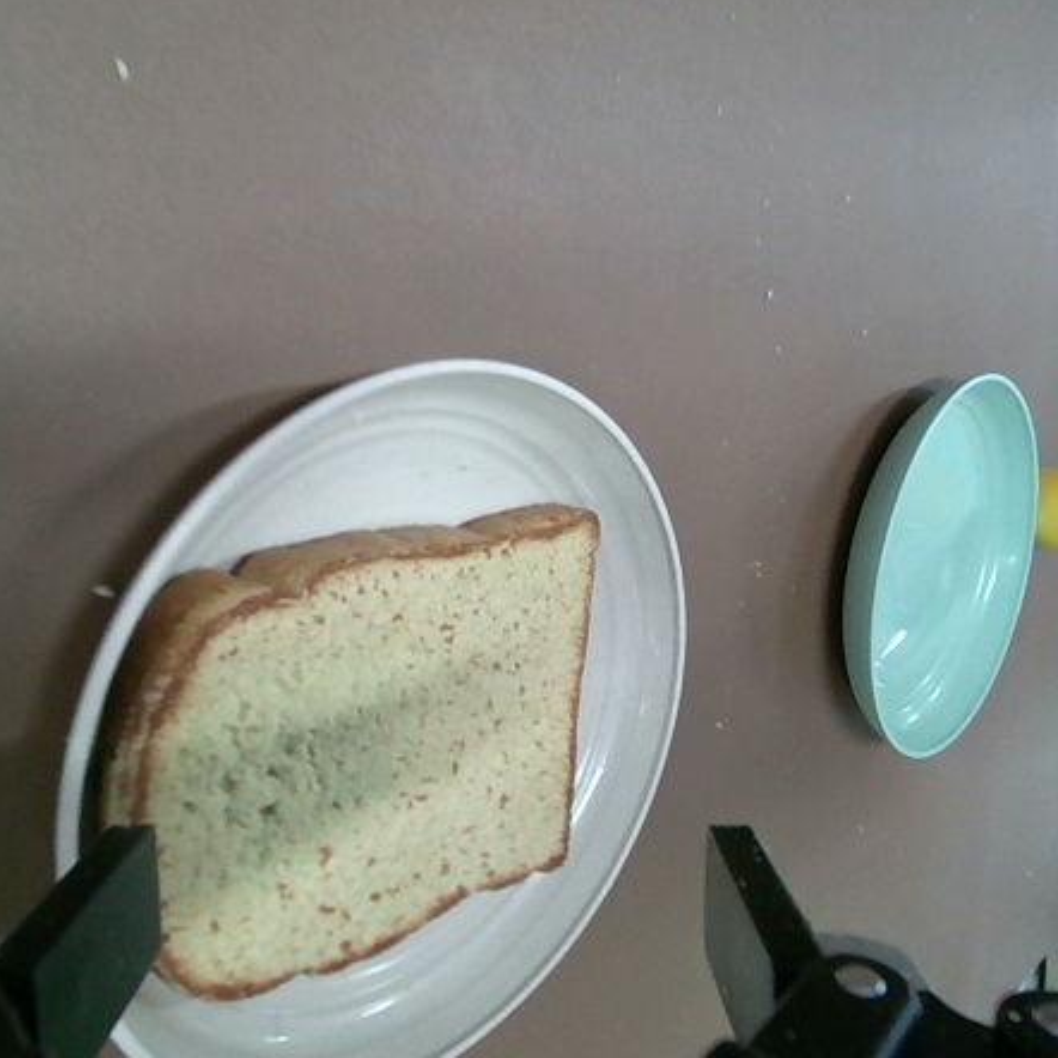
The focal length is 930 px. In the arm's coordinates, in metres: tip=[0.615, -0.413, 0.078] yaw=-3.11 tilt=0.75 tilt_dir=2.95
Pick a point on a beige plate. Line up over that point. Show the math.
Beige plate: pixel (642, 604)
Spot straight below the gripper: (264, 724)
Offset right in the image ≈ 0.141 m
Offset up in the image ≈ -0.010 m (as if seen from straight overhead; perspective puts the point's pixel above the landing spot)
Image right, in the arm's axes = (cos(yaw), sin(yaw)) = (cos(-3.11), sin(-3.11)) = (-1.000, -0.032)
Image up, in the arm's axes = (-sin(yaw), cos(yaw)) = (0.032, -1.000)
Move = offset right * image right + offset up * image up = 0.141 * (-1.000, -0.032) + (-0.010) * (0.032, -1.000) = (-0.141, 0.005) m
New position = tip + move = (0.615, -0.413) + (-0.141, 0.005) = (0.474, -0.408) m
Length of the move = sqrt((-0.141)^2 + 0.005^2) = 0.141 m
Lined up before moving (within 0.02 m)? 0.141 >= 0.02, so no
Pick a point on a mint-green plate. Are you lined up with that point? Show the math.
Mint-green plate: pixel (941, 568)
Spot straight below the gripper: (264, 724)
Offset right in the image ≈ 0.421 m
Offset up in the image ≈ -0.067 m (as if seen from straight overhead; perspective puts the point's pixel above the landing spot)
Image right, in the arm's axes = (cos(yaw), sin(yaw)) = (cos(-3.11), sin(-3.11)) = (-1.000, -0.032)
Image up, in the arm's axes = (-sin(yaw), cos(yaw)) = (0.032, -1.000)
Move = offset right * image right + offset up * image up = 0.421 * (-1.000, -0.032) + (-0.067) * (0.032, -1.000) = (-0.423, 0.054) m
New position = tip + move = (0.615, -0.413) + (-0.423, 0.054) = (0.192, -0.359) m
Length of the move = sqrt((-0.423)^2 + 0.054^2) = 0.426 m
Lined up (within 0.02 m)? 0.426 >= 0.02, so no
